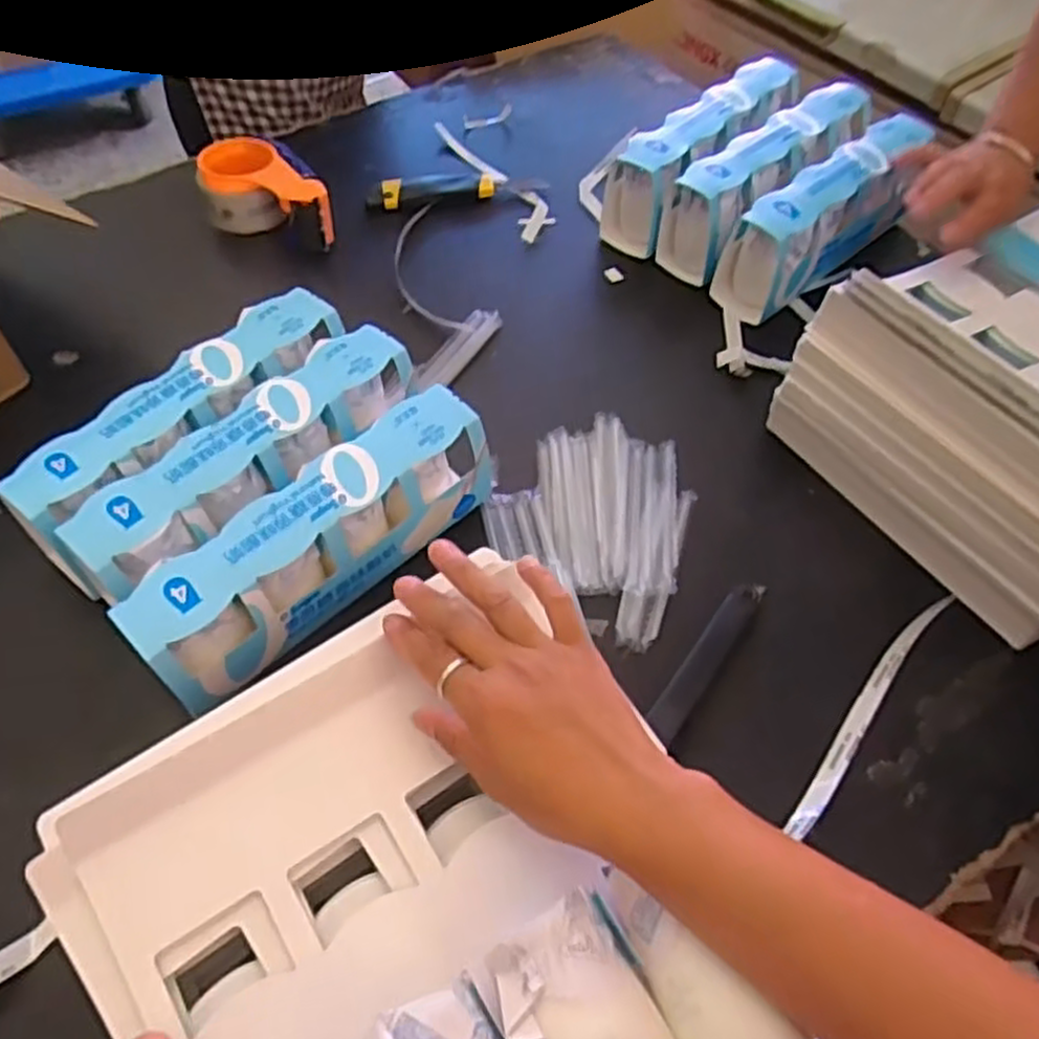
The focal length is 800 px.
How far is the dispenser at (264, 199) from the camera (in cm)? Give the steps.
Opposite edges: (196, 180), (330, 201)
Real size ≈ 14.0 cm
Apparent size = √((330 − 196)² + (201 − 180)²) = 136 px
Distance from the camera = focal length × real size ÷ apparent size = 800 × 14.0 ÷ 136 = 82.4 cm
